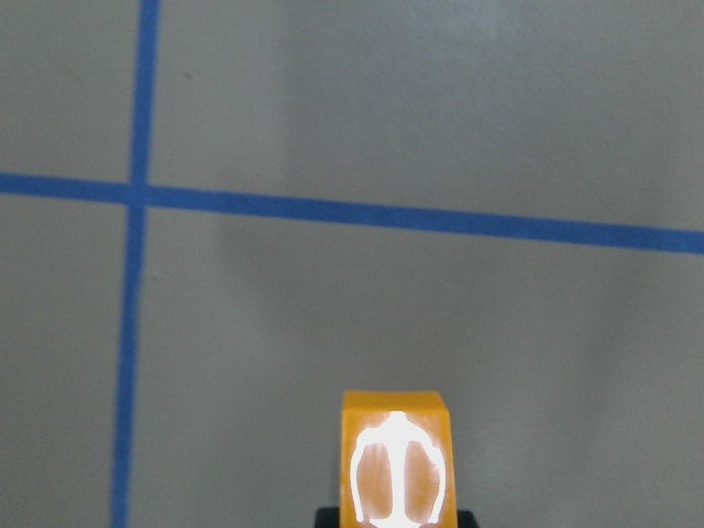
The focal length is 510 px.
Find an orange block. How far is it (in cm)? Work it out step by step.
Location: (397, 468)
Opposite edges: (341, 459), (452, 459)
Size in the image = 452 − 341 = 111 px
Actual size ≈ 3.1 cm
Distance = focal length × actual size ÷ size in the image = 510 × 3.1 ÷ 111 = 14.2 cm
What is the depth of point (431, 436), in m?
0.141
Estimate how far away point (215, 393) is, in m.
0.228
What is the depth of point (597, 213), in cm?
21.2
